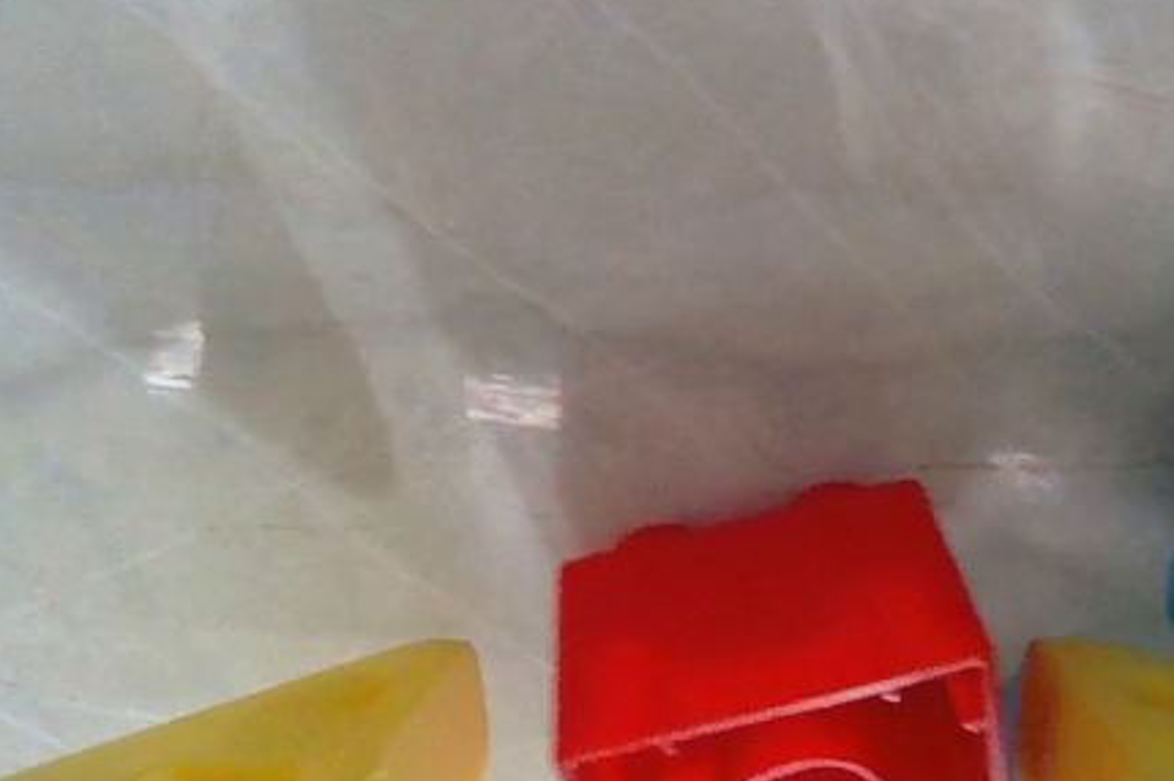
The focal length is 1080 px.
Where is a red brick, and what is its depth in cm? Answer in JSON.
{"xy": [787, 708], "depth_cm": 7.4}
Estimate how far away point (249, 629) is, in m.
0.095
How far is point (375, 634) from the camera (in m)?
0.097
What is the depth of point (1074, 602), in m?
0.108
